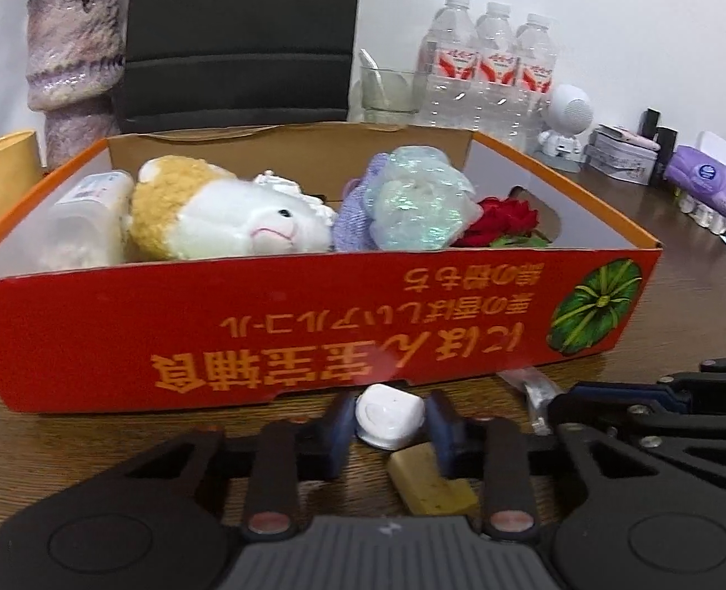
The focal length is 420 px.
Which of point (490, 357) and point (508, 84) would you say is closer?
point (490, 357)

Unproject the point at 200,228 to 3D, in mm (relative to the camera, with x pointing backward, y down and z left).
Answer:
(-196, -33, 82)

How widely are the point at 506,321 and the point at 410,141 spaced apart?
0.23 meters

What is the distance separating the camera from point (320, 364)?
0.513 feet

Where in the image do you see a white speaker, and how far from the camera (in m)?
[569,125], 0.525 m

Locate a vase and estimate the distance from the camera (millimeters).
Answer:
(72, 61), 313 millimeters

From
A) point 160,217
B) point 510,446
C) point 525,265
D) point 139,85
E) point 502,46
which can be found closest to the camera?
point 510,446

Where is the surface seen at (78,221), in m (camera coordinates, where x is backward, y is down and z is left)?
(-0.169, -0.036, 0.143)

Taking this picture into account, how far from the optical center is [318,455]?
92 mm

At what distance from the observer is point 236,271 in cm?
12.3

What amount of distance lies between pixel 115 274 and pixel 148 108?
367 millimetres

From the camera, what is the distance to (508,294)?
0.16 metres

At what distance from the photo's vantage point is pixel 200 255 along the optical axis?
0.20 metres

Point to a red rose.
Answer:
[505,216]

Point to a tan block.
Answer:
(430, 483)

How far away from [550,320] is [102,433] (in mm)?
208

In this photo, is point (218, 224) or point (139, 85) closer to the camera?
point (218, 224)

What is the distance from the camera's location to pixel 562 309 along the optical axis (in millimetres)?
173

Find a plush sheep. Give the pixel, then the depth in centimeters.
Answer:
(228, 214), 19.5 centimeters

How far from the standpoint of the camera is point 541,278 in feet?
0.52

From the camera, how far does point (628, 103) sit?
0.58m

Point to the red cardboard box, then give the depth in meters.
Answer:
(283, 328), 0.141 meters

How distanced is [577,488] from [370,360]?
10.3 cm
